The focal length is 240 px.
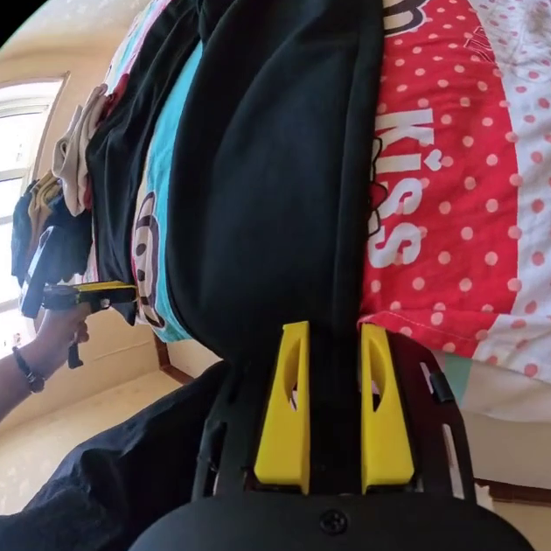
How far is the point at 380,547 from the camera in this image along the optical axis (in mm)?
25

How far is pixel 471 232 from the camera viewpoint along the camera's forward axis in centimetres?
11.8

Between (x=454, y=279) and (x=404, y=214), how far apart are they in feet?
0.171

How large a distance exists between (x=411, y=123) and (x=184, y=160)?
23.1 cm

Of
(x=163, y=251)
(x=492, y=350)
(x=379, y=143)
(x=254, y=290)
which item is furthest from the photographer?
(x=163, y=251)

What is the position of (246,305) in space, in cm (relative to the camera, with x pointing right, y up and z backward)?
(-2.7, -2.6, -21.9)

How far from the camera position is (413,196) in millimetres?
139

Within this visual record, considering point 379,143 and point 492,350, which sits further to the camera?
point 379,143

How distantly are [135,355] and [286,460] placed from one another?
1.930 metres

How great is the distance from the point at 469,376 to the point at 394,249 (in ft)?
0.331

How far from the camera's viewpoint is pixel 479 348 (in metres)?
0.108

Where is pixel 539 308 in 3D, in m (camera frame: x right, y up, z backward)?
(0.150, -0.009, -0.085)

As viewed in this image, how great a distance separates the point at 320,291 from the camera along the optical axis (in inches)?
6.77

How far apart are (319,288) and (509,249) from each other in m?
0.130

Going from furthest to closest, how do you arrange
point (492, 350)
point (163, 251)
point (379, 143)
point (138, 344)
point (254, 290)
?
point (138, 344)
point (163, 251)
point (254, 290)
point (379, 143)
point (492, 350)

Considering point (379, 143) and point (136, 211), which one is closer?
point (379, 143)

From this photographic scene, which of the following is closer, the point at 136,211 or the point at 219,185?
the point at 219,185

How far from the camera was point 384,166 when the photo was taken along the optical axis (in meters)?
0.152

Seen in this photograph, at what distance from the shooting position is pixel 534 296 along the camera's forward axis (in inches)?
3.47

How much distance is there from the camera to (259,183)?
210 mm

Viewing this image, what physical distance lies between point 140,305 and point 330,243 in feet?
1.210

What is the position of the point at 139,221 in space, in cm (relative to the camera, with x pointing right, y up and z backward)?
(-22.8, 9.7, -38.6)

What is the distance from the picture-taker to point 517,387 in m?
0.093
